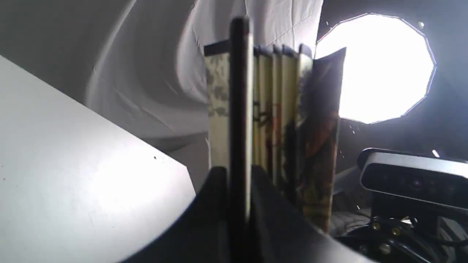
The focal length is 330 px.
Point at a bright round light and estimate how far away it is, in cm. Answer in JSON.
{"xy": [372, 69], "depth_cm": 237.5}
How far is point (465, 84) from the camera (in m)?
3.018
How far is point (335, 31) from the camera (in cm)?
247.3
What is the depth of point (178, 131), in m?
2.111
